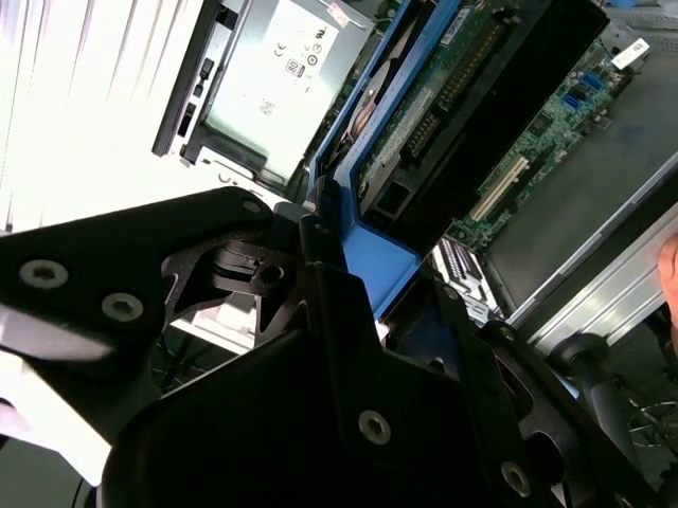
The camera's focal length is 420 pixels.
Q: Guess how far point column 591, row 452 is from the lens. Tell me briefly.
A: 4 in, roughly.
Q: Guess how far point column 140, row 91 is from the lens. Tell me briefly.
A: 18 in, roughly.
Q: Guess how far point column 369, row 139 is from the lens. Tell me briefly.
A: 6 in, roughly.
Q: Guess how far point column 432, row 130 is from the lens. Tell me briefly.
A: 5 in, roughly.
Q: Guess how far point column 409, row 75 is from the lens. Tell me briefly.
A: 6 in, roughly.
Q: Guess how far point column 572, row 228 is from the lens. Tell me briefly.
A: 14 in, roughly.
